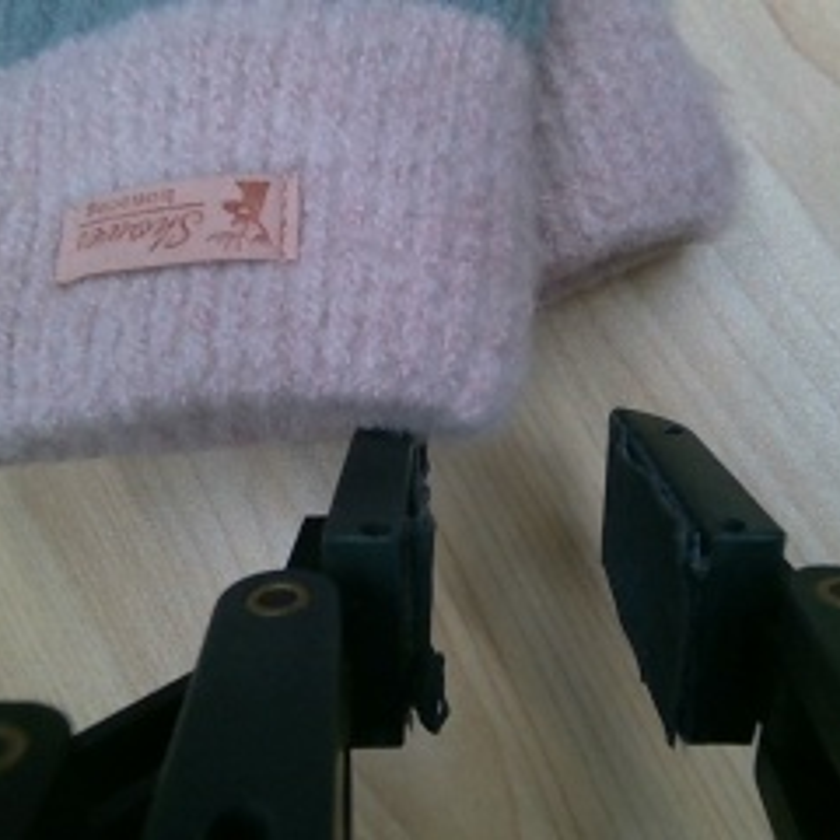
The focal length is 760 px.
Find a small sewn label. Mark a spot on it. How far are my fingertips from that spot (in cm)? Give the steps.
Where the fingertips would meet: at (509, 478), depth ≈ 11.2 cm
Small sewn label: at (208, 218), depth ≈ 8.5 cm
Ahead = object depth − fingertip depth = 8.5 − 11.2 = -2.7 cm
Right of the fingertips ≈ -3.6 cm
Down from the fingertips ≈ -3.1 cm
Distance = √(ahead² + right² + down²) = √((-2.7)² + (-3.6)² + (-3.1)²) = 5.5 cm
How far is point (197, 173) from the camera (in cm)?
8.6
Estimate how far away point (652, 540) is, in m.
0.081
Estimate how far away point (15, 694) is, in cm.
12.1
